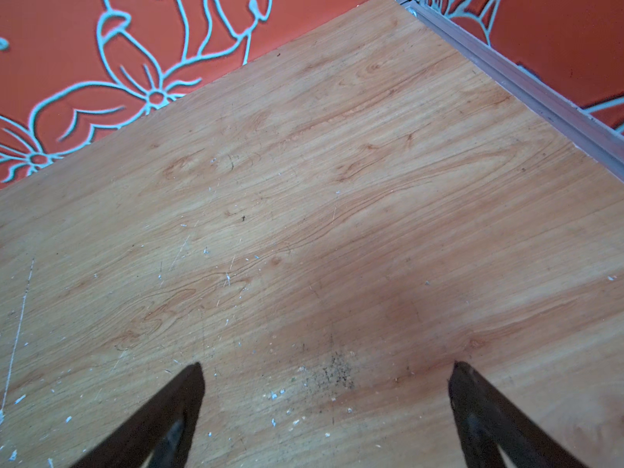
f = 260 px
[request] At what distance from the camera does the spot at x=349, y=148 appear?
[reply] 27.0 centimeters, roughly.
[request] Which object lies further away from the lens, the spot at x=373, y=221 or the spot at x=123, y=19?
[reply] That's the spot at x=123, y=19.
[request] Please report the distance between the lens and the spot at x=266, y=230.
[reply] The spot at x=266, y=230 sits about 25.6 centimeters away.
